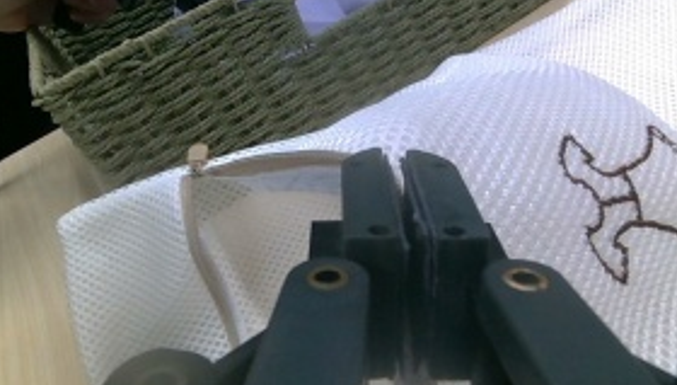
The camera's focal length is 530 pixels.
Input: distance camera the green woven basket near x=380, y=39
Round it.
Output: 14 inches
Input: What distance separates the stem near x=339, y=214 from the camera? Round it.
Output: no stem in view
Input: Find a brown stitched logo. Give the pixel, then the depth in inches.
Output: x=639, y=194, 7 inches
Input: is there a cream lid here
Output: nope
